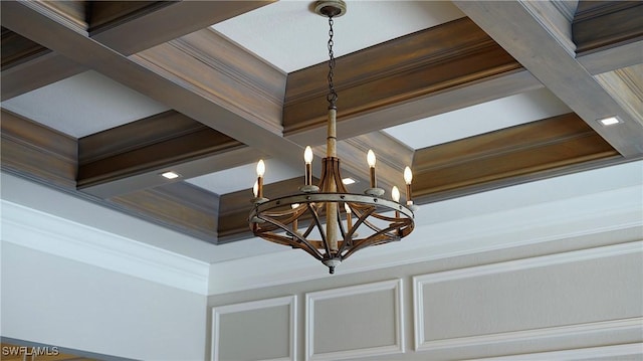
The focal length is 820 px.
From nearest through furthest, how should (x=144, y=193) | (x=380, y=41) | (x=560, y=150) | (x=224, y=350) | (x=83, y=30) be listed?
(x=83, y=30) → (x=380, y=41) → (x=560, y=150) → (x=144, y=193) → (x=224, y=350)

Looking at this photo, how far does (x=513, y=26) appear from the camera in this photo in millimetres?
2549

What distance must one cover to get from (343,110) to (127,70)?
0.88 metres

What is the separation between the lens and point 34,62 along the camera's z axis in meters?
2.93

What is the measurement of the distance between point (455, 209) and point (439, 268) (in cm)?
43

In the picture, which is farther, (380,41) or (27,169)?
(27,169)

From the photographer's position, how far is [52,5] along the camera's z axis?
254cm

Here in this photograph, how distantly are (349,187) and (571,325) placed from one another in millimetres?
1310

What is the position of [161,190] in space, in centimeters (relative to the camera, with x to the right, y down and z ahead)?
(-89, 6, 452)

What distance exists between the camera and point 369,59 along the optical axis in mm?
3229

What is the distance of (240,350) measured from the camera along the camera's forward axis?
523 centimetres

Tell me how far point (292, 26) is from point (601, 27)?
1.08m

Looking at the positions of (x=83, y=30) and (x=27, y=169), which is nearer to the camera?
(x=83, y=30)

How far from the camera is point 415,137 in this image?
3975mm

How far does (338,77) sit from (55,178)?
5.16 ft

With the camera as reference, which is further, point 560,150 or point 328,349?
point 328,349

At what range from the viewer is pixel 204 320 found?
17.9 feet

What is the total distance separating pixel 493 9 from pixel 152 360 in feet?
11.3

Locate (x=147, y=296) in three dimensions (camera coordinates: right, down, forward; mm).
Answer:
(-1089, 722, 5094)

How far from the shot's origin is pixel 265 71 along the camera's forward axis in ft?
10.9

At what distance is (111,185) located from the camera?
4051mm

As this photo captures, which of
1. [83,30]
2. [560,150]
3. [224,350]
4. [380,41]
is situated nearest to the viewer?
[83,30]

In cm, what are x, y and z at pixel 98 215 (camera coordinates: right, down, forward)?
(-123, 19, 450)
